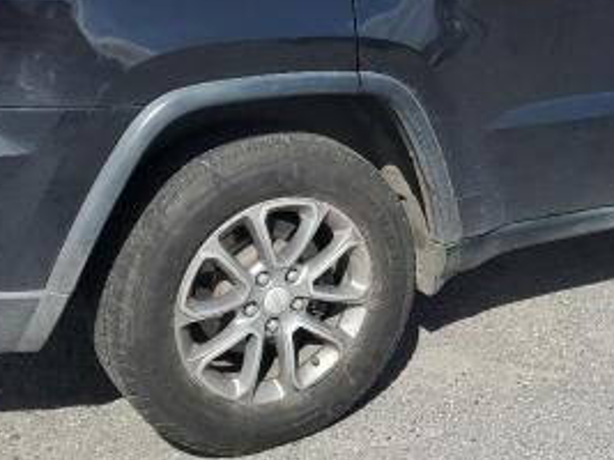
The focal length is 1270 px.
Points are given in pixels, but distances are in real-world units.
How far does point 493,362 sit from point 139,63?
5.13 ft

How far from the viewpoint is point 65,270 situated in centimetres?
304

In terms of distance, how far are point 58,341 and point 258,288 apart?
40.2 inches

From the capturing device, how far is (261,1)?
3025 mm

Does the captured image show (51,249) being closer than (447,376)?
Yes

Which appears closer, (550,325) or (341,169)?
(341,169)

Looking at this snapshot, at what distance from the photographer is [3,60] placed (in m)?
2.83

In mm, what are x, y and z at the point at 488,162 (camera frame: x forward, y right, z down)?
(3499, 502, -187)

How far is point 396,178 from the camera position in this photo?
11.6 feet

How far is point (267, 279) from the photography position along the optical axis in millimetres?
3286

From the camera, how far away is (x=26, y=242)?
298 centimetres

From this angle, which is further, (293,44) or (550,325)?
(550,325)

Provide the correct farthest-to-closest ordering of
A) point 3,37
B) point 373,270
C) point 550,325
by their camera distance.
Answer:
1. point 550,325
2. point 373,270
3. point 3,37

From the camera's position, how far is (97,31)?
113 inches

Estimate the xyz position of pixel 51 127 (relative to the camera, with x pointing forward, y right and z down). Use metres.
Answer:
(2.90, -0.57, -0.23)

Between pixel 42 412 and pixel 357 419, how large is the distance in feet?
2.84

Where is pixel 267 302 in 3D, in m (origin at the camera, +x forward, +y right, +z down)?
(3.30, -0.10, 0.18)

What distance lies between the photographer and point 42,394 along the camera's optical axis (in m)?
3.73

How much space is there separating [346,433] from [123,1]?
52.8 inches

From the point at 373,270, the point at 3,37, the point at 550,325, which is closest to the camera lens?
the point at 3,37

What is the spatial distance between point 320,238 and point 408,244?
250 millimetres

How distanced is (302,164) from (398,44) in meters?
0.39

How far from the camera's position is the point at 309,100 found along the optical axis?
326cm
